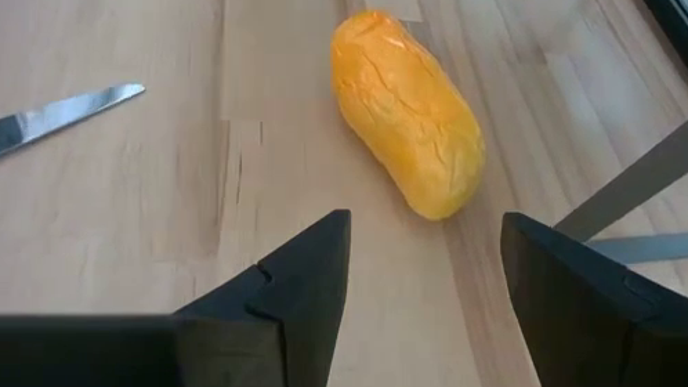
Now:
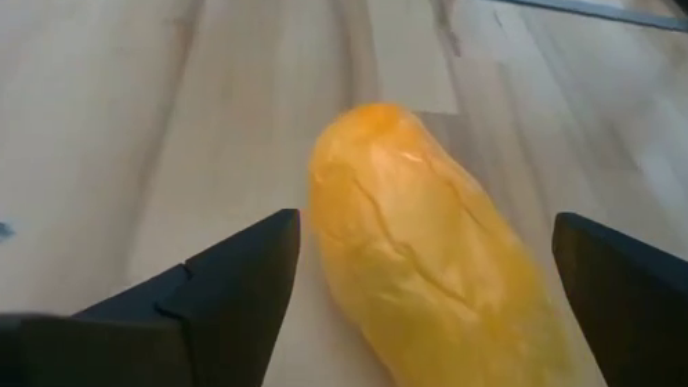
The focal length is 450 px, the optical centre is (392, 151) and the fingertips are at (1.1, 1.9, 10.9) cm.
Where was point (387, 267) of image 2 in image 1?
[383, 100]
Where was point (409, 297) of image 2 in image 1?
[396, 116]
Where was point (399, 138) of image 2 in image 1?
[388, 30]
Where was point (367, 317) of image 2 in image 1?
[371, 129]
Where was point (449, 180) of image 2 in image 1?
[417, 54]
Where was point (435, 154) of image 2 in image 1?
[409, 40]
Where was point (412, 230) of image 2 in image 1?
[397, 80]
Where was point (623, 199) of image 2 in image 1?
[534, 85]
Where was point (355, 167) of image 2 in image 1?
[362, 46]
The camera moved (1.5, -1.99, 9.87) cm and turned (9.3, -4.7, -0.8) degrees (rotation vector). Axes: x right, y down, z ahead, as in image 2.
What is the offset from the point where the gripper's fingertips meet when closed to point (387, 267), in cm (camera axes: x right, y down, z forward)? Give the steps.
Match in image 1: (383, 100)
Lens distortion: small
Without the rotation = (383, 100) rotated by (-9.3, 4.7, 0.8) degrees = (420, 173)
Shift in y = 173 − 267 = -94 px
Pixels from centre = 173 − 151 = 22 px
Depth = (focal length × move down − pixels from centre × move ahead) / shift = (450 × (-1.99) − 22 × 9.87) / (-94) = (-895.5 − 217.14) / (-94) = -1112.64 / (-94) = 11.8 cm
Right of the camera = (x − centre x) × depth / focal length = (387 − 392) × 11.8 / 450 = -0.1 cm
Down from the camera = (y − centre y) × depth / focal length = (267 − 151) × 11.8 / 450 = 3.0 cm
Offset = (right, down, depth) − fingertips = (-0.1, 3.0, 11.8) − (1.1, 1.9, 10.9) = (-1.2, 1.1, 0.9) cm
Is that point where the fingertips would close? maybe
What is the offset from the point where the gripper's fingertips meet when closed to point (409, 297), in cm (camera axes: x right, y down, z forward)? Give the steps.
Match in image 1: (396, 116)
Lens distortion: small
Without the rotation = (396, 116) rotated by (-9.3, 4.7, 0.8) degrees = (433, 190)
Shift in y = 190 − 297 = -107 px
Pixels from centre = 190 − 151 = 39 px
Depth = (focal length × move down − pixels from centre × move ahead) / shift = (450 × (-1.99) − 39 × 9.87) / (-107) = (-895.5 − 384.93) / (-107) = -1280.43 / (-107) = 12.0 cm
Right of the camera = (x − centre x) × depth / focal length = (409 − 392) × 12.0 / 450 = 0.5 cm
Down from the camera = (y − centre y) × depth / focal length = (297 − 151) × 12.0 / 450 = 3.9 cm
Offset = (right, down, depth) − fingertips = (0.5, 3.9, 12.0) − (1.1, 1.9, 10.9) = (-0.6, 2.0, 1.1) cm
Is that point where the fingertips would close? no
